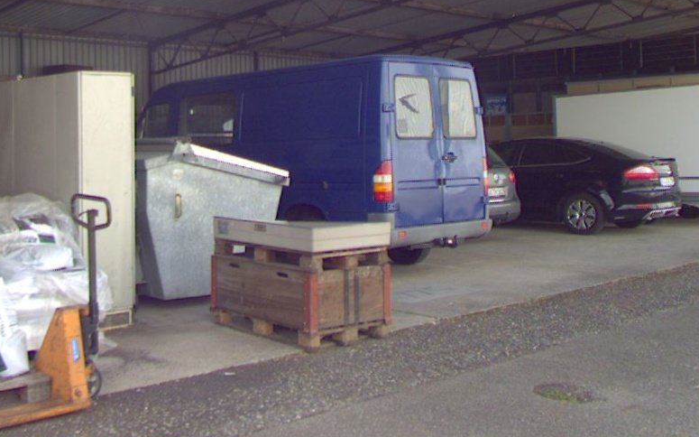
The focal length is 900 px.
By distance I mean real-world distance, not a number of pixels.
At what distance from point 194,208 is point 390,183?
225 centimetres

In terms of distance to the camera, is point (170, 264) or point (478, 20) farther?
point (478, 20)

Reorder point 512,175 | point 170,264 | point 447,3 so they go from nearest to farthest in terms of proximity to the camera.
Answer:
point 170,264
point 512,175
point 447,3

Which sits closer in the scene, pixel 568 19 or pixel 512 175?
pixel 512 175

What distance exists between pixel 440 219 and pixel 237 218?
327 centimetres

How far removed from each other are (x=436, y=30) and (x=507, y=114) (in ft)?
20.3

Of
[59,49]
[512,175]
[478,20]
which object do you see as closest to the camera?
[512,175]

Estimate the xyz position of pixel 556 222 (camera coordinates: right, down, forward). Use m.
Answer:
(3.46, 0.03, 16.29)

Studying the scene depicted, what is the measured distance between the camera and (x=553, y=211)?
49.1 feet

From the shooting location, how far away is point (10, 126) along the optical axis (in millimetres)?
7499

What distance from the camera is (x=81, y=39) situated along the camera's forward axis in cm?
2102

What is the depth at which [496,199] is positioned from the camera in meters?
12.8

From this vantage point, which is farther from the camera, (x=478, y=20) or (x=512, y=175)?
(x=478, y=20)

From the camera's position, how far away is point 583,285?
31.1 ft

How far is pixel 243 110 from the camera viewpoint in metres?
10.4

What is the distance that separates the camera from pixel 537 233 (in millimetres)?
14372

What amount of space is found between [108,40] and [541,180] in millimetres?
11787

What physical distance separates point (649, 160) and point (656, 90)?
2.74 m

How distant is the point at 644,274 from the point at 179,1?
12308mm

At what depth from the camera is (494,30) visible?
27.1 meters

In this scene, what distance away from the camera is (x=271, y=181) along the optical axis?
27.3 ft

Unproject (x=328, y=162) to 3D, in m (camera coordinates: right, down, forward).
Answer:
(-0.23, -0.57, 9.48)

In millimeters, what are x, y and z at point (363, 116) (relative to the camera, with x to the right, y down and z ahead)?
(124, -1001, 9205)
